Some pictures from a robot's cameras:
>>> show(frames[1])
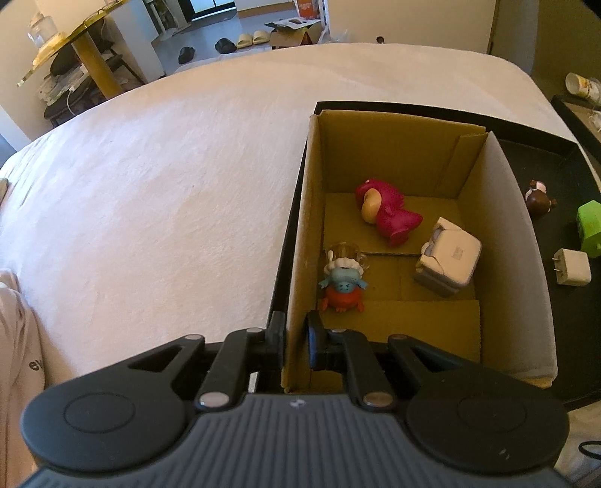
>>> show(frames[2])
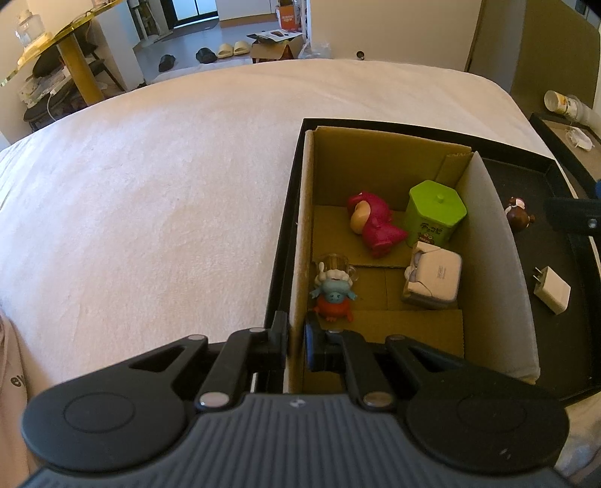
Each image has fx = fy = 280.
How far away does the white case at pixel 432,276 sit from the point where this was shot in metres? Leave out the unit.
0.193
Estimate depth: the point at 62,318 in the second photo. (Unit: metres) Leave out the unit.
0.243
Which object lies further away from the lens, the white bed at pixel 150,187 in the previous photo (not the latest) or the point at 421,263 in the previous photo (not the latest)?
white bed at pixel 150,187 in the previous photo (not the latest)
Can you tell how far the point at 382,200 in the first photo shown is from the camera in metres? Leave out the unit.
0.220
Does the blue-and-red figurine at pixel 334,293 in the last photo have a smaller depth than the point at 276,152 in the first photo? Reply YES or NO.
YES
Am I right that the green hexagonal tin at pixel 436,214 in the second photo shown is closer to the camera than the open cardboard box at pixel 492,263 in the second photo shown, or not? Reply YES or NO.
NO
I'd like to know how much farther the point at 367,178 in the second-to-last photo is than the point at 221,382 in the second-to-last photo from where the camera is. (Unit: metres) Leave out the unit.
0.174
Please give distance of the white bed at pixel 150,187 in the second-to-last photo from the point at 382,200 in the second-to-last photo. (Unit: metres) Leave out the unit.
0.296
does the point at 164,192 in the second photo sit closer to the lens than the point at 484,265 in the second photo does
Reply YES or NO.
NO
